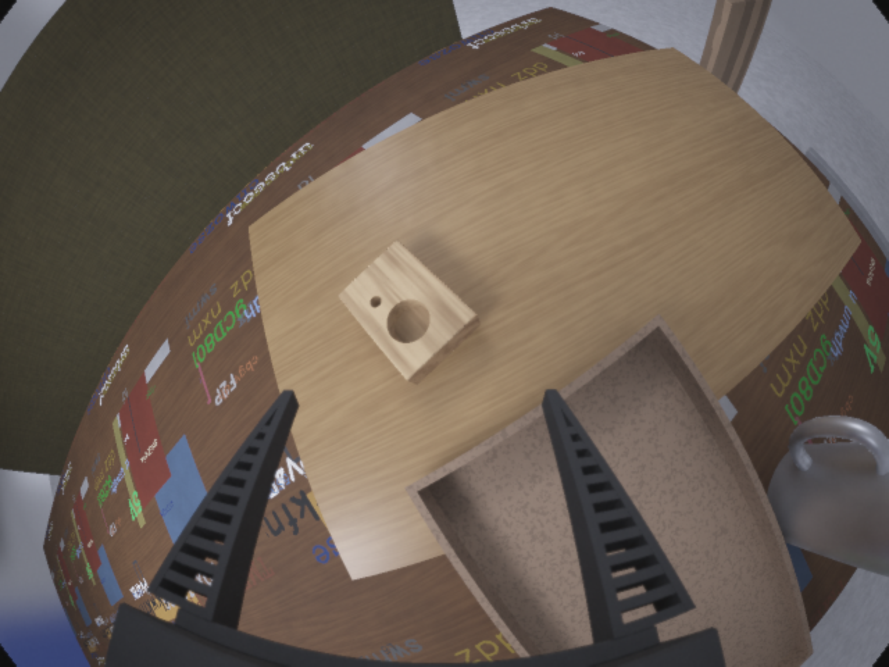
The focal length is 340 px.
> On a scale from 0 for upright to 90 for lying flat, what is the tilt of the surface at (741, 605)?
90 degrees
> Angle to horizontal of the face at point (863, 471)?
90 degrees
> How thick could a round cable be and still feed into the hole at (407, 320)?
1.0 in
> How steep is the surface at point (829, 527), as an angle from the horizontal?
90 degrees
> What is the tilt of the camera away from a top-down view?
20 degrees
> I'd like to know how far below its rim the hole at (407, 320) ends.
0.5 in
